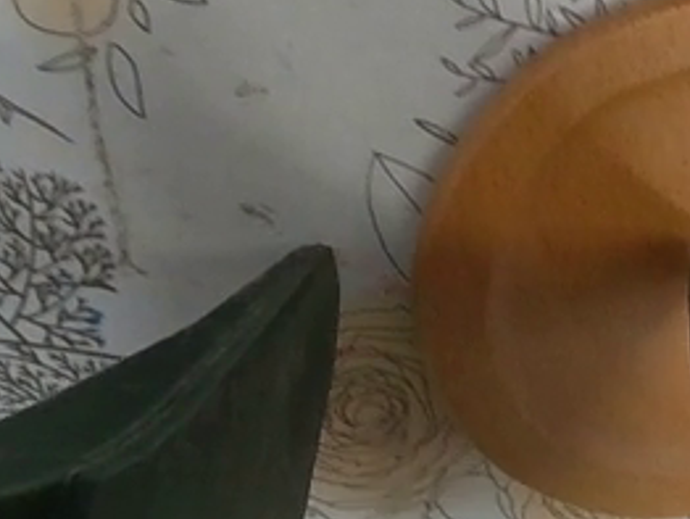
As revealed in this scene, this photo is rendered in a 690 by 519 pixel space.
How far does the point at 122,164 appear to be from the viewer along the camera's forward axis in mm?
149

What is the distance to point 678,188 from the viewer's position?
0.146 m

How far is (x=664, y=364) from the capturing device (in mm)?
161

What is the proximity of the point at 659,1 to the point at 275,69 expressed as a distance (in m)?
0.053

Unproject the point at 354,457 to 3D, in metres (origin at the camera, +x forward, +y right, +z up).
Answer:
(0.173, 0.002, -0.031)

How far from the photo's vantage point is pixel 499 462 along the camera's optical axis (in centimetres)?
17.1

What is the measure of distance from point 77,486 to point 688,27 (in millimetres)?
100

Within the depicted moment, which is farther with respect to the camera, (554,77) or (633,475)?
(633,475)

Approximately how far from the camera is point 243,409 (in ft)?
0.364

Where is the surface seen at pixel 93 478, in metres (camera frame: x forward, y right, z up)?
(0.076, -0.017, -0.015)

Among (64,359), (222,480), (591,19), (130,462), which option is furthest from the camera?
(64,359)

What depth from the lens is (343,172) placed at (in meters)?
0.149

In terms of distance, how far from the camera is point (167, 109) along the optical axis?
0.145 m

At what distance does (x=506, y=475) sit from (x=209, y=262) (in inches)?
2.43

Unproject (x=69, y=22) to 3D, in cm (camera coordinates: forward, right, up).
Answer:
(13.9, -3.5, 3.1)

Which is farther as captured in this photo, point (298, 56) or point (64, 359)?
point (64, 359)

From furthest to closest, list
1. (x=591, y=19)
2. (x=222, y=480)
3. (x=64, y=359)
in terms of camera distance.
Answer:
(x=64, y=359)
(x=591, y=19)
(x=222, y=480)

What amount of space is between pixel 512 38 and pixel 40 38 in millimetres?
62

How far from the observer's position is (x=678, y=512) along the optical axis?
0.580 ft

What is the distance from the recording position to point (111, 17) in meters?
0.139

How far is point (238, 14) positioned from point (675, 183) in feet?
0.217

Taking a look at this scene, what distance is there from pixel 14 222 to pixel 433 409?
0.224 feet

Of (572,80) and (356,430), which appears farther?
(356,430)
